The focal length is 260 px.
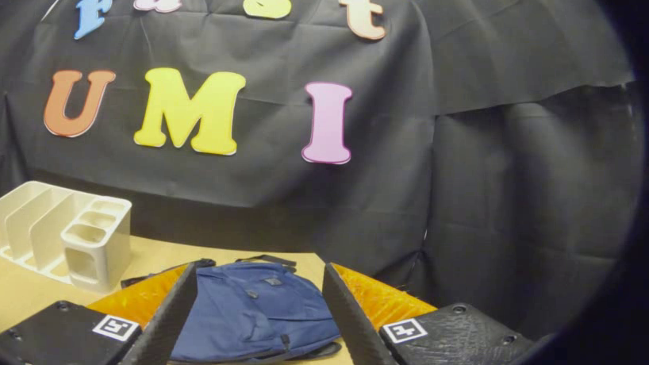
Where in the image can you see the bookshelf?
(60, 241)

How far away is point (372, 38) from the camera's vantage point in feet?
2.89

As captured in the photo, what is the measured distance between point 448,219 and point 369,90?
556 millimetres

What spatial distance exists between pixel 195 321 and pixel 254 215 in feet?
1.56

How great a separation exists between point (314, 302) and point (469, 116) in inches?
29.85

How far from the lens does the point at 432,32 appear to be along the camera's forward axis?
852 millimetres

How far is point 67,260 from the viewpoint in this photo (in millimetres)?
280

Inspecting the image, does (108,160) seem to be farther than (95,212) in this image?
Yes

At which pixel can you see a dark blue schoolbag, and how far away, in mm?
[254,309], 398 mm

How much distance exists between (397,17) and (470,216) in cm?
92.1

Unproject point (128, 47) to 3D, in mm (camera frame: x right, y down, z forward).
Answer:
(-676, -577, 629)

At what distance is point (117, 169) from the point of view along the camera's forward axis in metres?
0.63

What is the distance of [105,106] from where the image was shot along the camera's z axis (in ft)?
2.01

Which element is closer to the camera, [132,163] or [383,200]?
[132,163]

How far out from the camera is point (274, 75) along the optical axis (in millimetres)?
786

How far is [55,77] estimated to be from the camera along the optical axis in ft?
1.70

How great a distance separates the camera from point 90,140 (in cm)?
59.1

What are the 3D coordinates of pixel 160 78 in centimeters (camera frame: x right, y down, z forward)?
(-52.0, -40.0, 67.3)

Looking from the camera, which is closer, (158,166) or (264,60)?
(158,166)
